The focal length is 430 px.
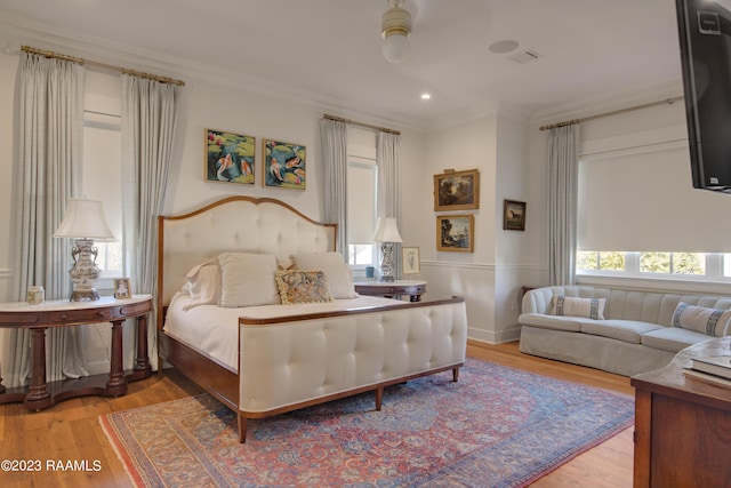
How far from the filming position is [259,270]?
379 centimetres

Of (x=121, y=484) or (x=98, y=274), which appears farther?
(x=98, y=274)

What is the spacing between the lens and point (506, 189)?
17.9 feet

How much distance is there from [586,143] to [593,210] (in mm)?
816

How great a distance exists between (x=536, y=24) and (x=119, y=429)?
13.6ft

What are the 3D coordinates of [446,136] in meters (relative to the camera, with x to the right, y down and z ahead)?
(1.12, -1.49, 6.00)

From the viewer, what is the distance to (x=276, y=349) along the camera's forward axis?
8.28 feet

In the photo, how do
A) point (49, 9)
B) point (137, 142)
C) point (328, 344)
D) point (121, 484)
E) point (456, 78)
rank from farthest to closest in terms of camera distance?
point (456, 78) → point (137, 142) → point (49, 9) → point (328, 344) → point (121, 484)

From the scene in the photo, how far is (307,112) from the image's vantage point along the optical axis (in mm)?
5047

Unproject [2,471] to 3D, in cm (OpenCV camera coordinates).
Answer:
(-184, 115, 220)

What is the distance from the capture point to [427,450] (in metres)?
2.46

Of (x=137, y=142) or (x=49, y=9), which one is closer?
(x=49, y=9)

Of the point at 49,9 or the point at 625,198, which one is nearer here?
the point at 49,9

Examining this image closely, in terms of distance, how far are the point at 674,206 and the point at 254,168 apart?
4.44 m

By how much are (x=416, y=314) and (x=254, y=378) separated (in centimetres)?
131

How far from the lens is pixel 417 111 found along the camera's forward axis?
18.7 ft

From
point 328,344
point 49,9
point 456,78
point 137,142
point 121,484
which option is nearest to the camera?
point 121,484

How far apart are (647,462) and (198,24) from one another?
3.89 meters

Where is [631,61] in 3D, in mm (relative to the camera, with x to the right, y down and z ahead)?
(2483, -1708, 4039)

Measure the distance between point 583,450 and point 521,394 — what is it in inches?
35.9

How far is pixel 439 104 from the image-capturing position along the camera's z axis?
542cm

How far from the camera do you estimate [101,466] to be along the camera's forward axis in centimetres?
227

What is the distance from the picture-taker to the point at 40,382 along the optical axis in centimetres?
301
